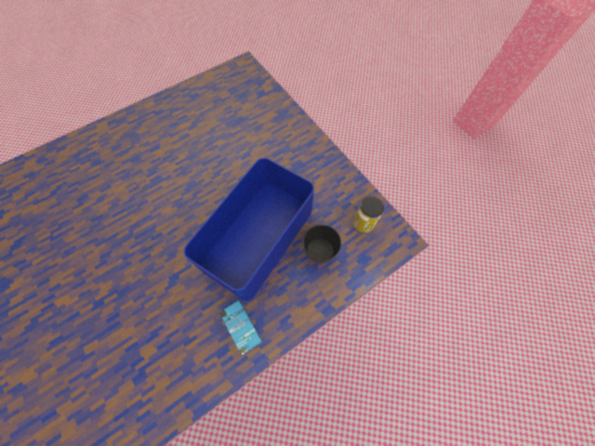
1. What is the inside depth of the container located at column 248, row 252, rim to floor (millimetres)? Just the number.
139
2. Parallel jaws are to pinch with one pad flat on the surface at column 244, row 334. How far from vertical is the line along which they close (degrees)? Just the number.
0
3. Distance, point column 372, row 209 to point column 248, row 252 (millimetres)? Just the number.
381
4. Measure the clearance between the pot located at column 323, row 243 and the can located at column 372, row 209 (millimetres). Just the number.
80
